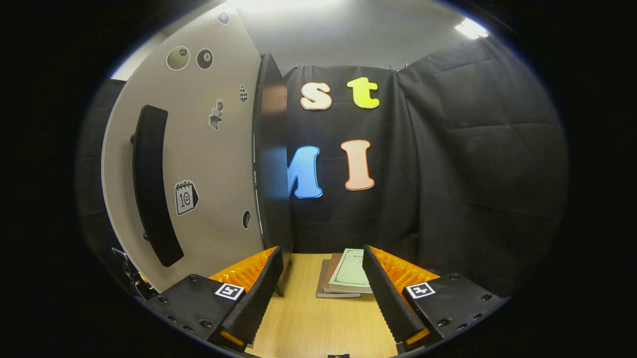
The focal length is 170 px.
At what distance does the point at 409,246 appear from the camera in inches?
28.83

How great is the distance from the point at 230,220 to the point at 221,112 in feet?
0.693

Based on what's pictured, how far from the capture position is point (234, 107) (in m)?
0.262

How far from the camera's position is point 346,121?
869mm

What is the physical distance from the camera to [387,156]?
2.722ft

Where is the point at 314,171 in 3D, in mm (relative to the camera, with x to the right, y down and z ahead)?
(-21, -48, 878)

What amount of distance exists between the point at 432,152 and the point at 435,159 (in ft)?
0.128

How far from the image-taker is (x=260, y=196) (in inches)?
14.85

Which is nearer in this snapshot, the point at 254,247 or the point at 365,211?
the point at 254,247

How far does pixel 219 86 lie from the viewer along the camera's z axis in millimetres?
198

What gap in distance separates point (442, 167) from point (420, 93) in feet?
1.461

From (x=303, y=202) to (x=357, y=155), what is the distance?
0.410 m

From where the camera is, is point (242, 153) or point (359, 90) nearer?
point (242, 153)

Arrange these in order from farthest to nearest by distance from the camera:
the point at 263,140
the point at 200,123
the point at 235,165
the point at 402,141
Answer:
the point at 402,141
the point at 263,140
the point at 235,165
the point at 200,123

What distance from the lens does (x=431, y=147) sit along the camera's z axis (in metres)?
0.601

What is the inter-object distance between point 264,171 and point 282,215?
0.753 feet

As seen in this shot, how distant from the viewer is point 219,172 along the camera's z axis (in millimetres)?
228

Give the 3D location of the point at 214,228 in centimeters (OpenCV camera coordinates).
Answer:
(-15.4, 8.2, 19.9)

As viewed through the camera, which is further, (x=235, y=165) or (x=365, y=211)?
(x=365, y=211)

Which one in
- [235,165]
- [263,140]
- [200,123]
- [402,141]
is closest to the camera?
[200,123]

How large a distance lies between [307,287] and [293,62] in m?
1.529

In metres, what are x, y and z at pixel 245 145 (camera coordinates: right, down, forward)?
(-0.158, -0.083, 0.325)

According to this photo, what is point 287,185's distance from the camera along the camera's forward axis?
25.68 inches
